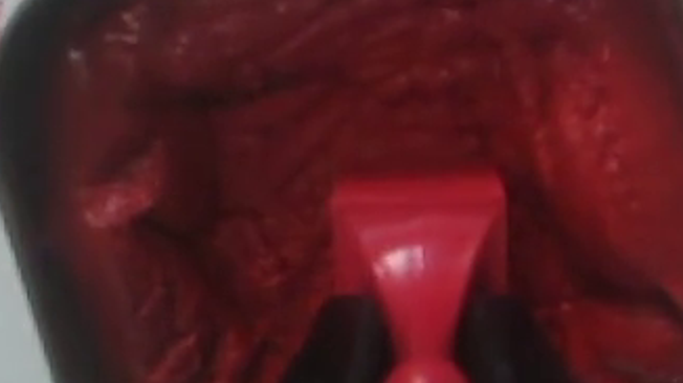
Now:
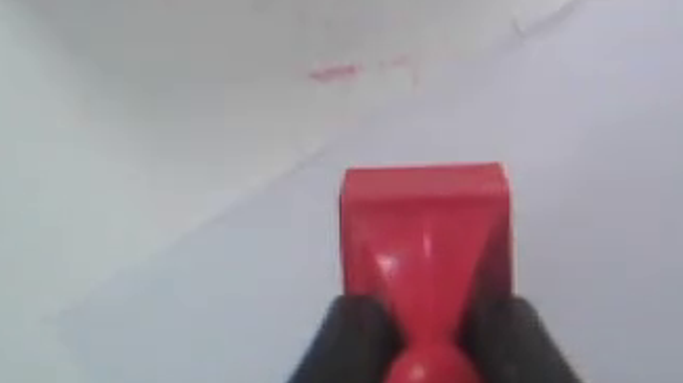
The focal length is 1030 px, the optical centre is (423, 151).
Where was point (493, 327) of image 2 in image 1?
on the gripper
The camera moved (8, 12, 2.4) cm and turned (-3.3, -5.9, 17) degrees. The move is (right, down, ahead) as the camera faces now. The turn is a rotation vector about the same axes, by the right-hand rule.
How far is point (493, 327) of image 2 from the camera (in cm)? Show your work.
In image 1: it moves with the camera, so can't triangulate
Depth by eye ≈ 10.9 cm
